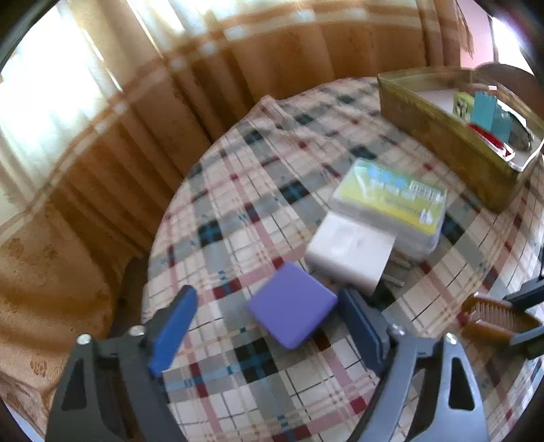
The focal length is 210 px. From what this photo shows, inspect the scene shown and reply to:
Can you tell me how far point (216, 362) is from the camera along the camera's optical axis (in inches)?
4.33

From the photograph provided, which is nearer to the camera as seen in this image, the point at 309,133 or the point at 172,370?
the point at 172,370

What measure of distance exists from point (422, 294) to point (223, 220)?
6.37 inches

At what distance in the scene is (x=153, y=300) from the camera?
150 mm

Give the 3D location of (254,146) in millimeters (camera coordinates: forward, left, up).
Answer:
(226, 13, 100)

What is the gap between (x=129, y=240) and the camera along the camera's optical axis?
92.1 cm

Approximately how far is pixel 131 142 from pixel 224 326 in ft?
2.075

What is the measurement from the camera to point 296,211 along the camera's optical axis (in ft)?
0.535

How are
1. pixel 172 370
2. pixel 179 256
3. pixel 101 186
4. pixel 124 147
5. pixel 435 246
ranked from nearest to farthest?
pixel 435 246 < pixel 172 370 < pixel 179 256 < pixel 124 147 < pixel 101 186

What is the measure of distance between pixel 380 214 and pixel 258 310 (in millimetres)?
91

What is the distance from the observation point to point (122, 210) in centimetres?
74.4

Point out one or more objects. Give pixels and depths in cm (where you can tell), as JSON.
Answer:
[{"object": "teal block", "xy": [482, 108]}, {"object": "yellow-green label", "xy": [391, 200], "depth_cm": 11.2}, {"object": "white wall charger", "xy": [350, 250], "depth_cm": 11.1}, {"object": "flat purple square block", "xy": [292, 308], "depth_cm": 10.6}]

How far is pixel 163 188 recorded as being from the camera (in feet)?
2.164

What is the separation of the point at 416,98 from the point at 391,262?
16.1 cm

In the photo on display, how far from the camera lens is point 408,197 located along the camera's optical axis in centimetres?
10.8

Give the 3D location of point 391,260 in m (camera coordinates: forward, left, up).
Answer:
(0.116, -0.081, -0.018)

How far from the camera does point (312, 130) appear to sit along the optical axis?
0.722ft

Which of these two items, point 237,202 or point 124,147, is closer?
point 237,202
